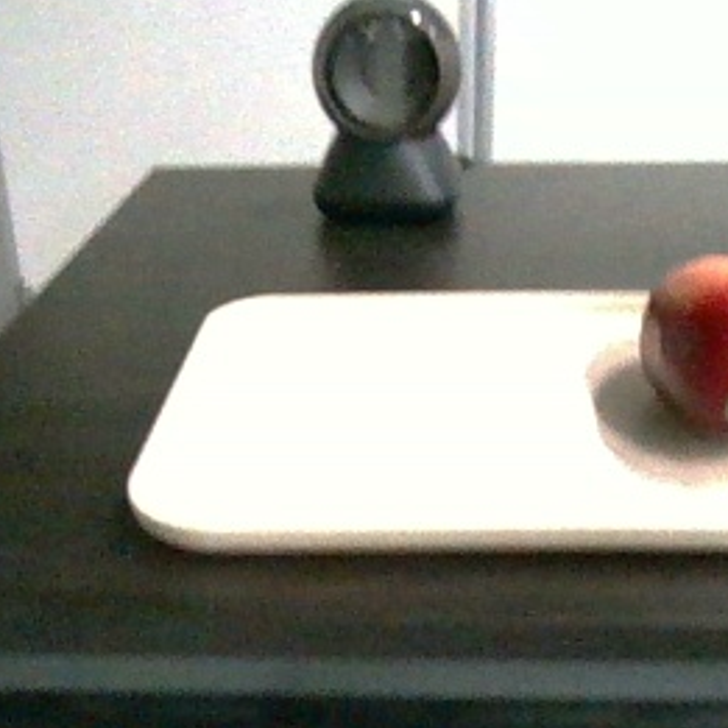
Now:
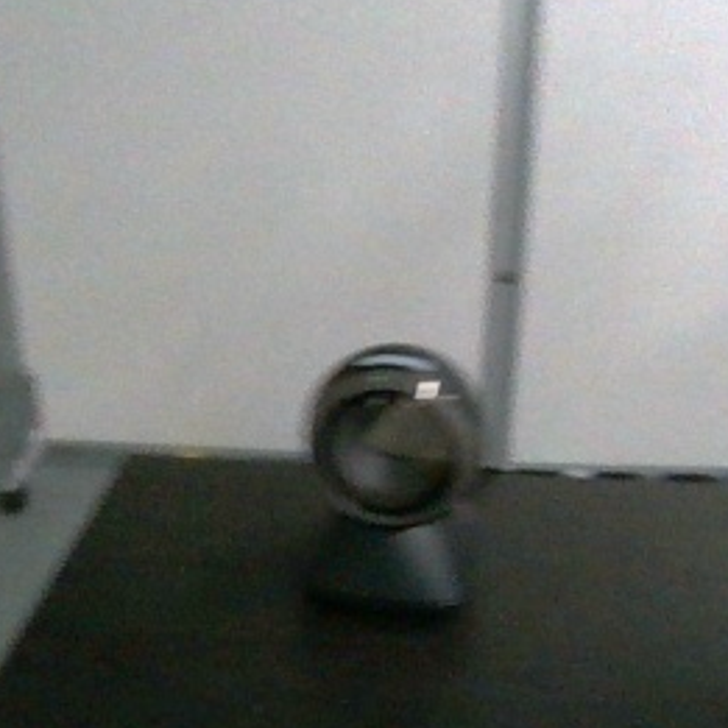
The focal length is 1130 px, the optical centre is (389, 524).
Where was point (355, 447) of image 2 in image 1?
[352, 75]
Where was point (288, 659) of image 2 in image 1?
[308, 243]
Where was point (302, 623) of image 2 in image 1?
[317, 228]
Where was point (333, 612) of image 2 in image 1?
[341, 223]
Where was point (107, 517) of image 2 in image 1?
[143, 193]
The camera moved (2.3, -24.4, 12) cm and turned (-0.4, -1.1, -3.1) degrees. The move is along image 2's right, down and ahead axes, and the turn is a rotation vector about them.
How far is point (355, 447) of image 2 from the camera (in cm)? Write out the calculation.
Same point in image 1: (352, 75)
Lens distortion: small
With the camera's turn undone = (352, 75) rotated by (0.4, 1.1, 3.1) degrees = (398, 65)
Parallax in y = 65 - 447 = -382 px
Pixels from centre = 65 - 524 = -459 px
Depth = (focal length · move down - pixels from centre · move ahead) / parallax = (1130 · (-24.4) - (-459) · 12) / (-382) = (-27572 - (-5508)) / (-382) = -22064 / (-382) = 57.8 cm
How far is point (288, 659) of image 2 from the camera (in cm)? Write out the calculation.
Same point in image 1: (308, 243)
Lens distortion: small
With the camera's turn undone = (308, 243) rotated by (0.4, 1.1, 3.1) degrees = (345, 232)
Parallax in y = 232 - 659 = -427 px
Pixels from centre = 232 - 524 = -292 px
Depth = (focal length · move down - pixels from centre · move ahead) / parallax = (1130 · (-24.4) - (-292) · 12) / (-427) = (-27572 - (-3504)) / (-427) = -24068 / (-427) = 56.4 cm
